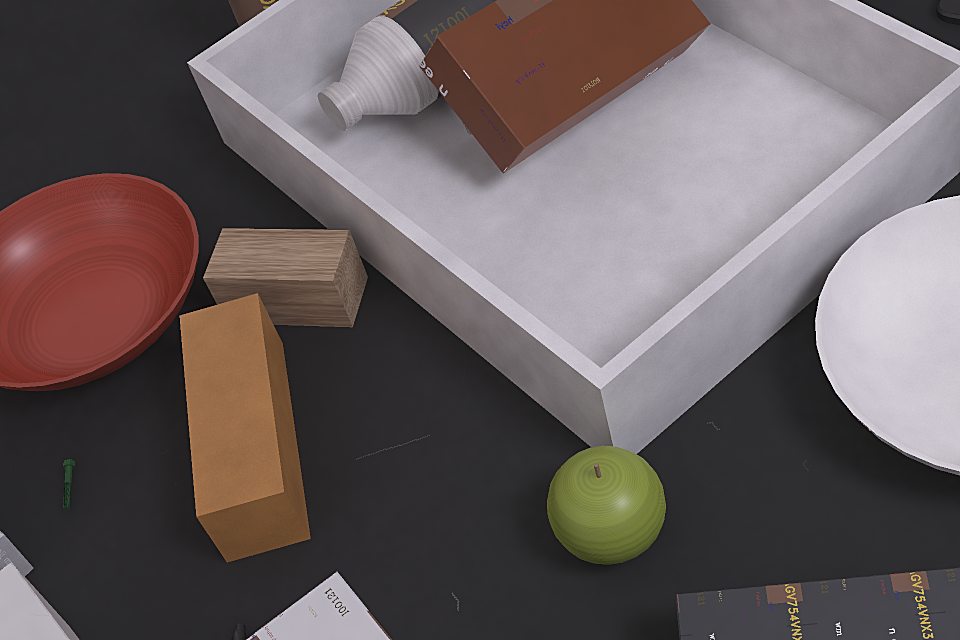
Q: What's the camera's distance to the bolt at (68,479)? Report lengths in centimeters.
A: 85.4 cm
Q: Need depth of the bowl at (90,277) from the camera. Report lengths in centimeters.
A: 95.7 cm
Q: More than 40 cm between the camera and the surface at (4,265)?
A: yep
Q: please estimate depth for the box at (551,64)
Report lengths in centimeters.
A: 89.5 cm
